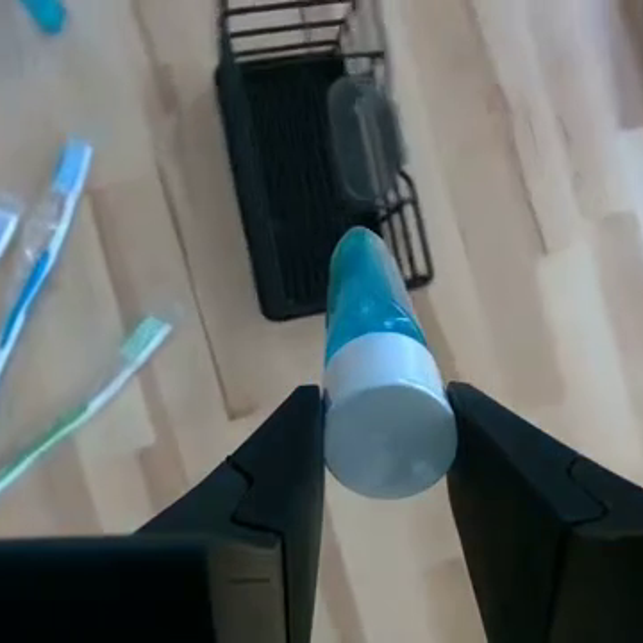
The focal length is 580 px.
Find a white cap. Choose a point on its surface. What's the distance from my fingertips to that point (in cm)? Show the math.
Where the fingertips would meet: at (395, 415), depth ≈ 10.9 cm
White cap: at (374, 349), depth ≈ 10.1 cm
Forward = object depth - fingertip depth = 10.1 - 10.9 = -0.8 cm
Right of the fingertips ≈ -0.4 cm
Down from the fingertips ≈ -1.3 cm
Total distance = √(forward² + right² + down²) = √((-0.8)² + (-0.4)² + (-1.3)²) = 1.6 cm
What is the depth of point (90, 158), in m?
0.339
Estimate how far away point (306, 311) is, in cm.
35.4
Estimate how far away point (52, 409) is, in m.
0.335
